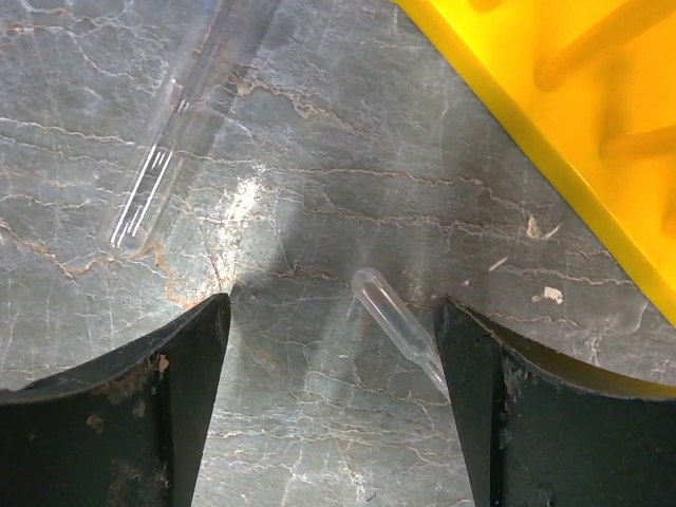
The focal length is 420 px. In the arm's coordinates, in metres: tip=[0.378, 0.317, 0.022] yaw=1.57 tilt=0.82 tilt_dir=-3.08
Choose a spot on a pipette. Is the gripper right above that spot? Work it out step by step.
Pipette: pixel (372, 289)
Where the gripper would land: (331, 300)
Offset right in the image ≈ 0.015 m
Offset up in the image ≈ 0.005 m
Image right, in the arm's axes = (cos(yaw), sin(yaw)) = (cos(1.57), sin(1.57)) = (0.001, 1.000)
Image up, in the arm's axes = (-sin(yaw), cos(yaw)) = (-1.000, 0.001)
Move = offset right × image right + offset up × image up = 0.015 × (0.001, 1.000) + 0.005 × (-1.000, 0.001) = (-0.005, 0.015) m
New position = tip + move = (0.378, 0.317) + (-0.005, 0.015) = (0.373, 0.332) m
Distance to move = √((-0.005)² + 0.015²) = 0.016 m
Lined up (within 0.02 m)? 0.016 < 0.02, so yes
